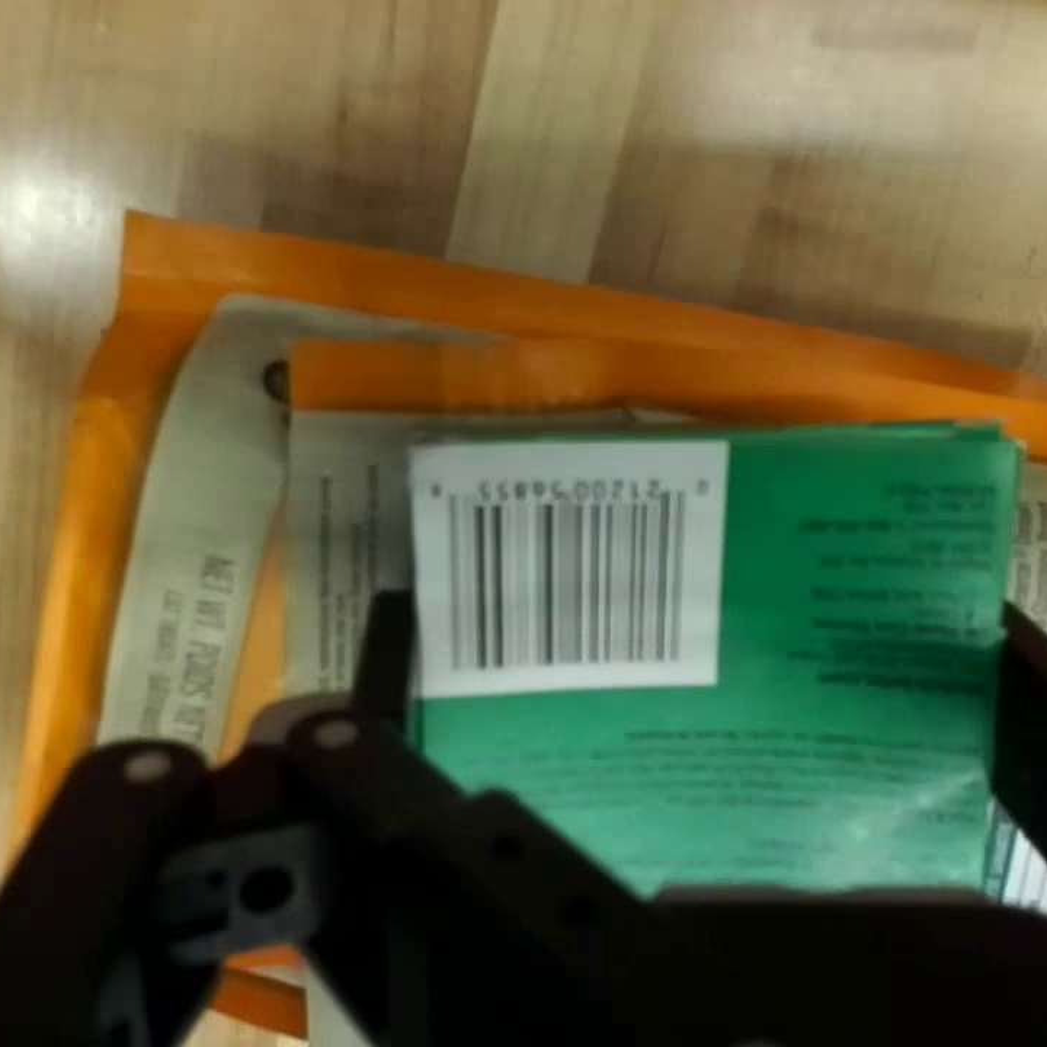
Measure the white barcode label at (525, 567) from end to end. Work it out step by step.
Real size ≈ 4.2 cm
Endpoints: (414, 571), (720, 562)
Apparent size = √((720 - 414)² + (571 - 562)²) = 306 px
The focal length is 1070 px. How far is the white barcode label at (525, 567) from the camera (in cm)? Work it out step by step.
Distance = focal length × real size / apparent size = 1070 × 4.2 / 306 = 14.7 cm
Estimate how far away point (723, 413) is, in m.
0.170
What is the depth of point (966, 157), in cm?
18.8
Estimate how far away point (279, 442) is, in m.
0.170
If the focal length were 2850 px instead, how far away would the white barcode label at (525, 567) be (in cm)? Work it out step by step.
Distance = focal length × real size / apparent size = 2850 × 4.2 / 306 = 39.1 cm
